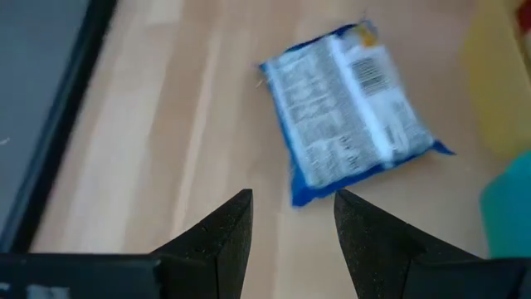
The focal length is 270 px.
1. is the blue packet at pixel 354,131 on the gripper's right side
Yes
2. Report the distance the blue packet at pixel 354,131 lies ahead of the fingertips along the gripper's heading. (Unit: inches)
3.3
